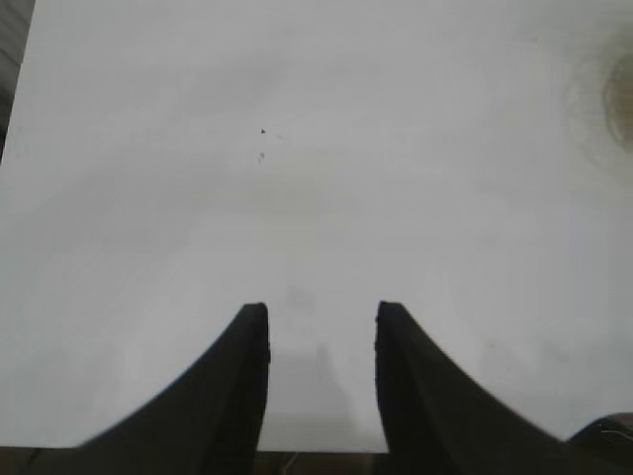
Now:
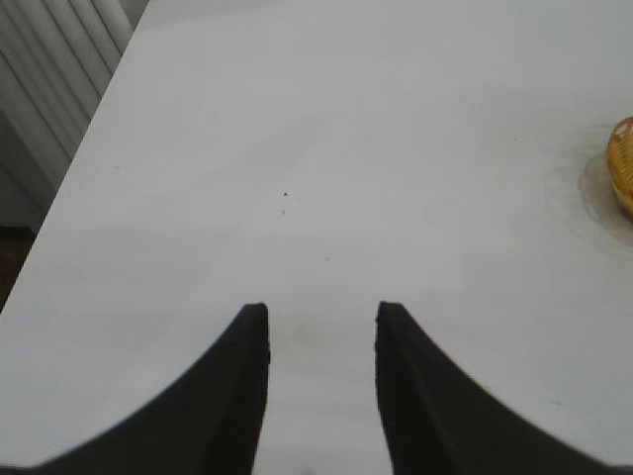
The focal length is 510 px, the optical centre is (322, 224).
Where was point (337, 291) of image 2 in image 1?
[309, 213]
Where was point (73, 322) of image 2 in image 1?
[25, 272]
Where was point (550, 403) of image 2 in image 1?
[536, 314]
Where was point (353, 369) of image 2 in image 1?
[332, 297]
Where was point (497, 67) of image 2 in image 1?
out of view
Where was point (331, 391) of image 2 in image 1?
[311, 322]
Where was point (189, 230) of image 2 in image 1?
[136, 154]
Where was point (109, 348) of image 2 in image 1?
[70, 298]
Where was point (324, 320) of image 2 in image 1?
[298, 246]
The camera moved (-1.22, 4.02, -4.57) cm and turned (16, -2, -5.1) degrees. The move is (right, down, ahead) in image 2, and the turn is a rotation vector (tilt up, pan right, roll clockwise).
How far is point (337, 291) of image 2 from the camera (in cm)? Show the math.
Same point in image 1: (309, 213)
Lens distortion: small
With the camera's turn undone = (309, 213) rotated by (-16, 2, 5.1) degrees = (321, 358)
Shift in y = 358 − 291 = 67 px
Pixels from centre = 358 − 224 = 134 px
Depth = (focal length × move down − pixels from centre × move ahead) ÷ shift = (510 × 4.02 − 134 × (-4.57)) ÷ 67 = (2050.2 − (-612.38)) ÷ 67 = 2662.58 ÷ 67 = 39.7 cm
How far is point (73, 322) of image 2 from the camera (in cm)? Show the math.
Same point in image 1: (25, 272)
Lens distortion: small
With the camera's turn undone = (25, 272) rotated by (-16, 2, 5.1) degrees = (22, 393)
Shift in y = 393 − 322 = 71 px
Pixels from centre = 393 − 224 = 169 px
Depth = (focal length × move down − pixels from centre × move ahead) ÷ shift = (510 × 4.02 − 169 × (-4.57)) ÷ 71 = (2050.2 − (-772.33)) ÷ 71 = 2822.53 ÷ 71 = 39.8 cm
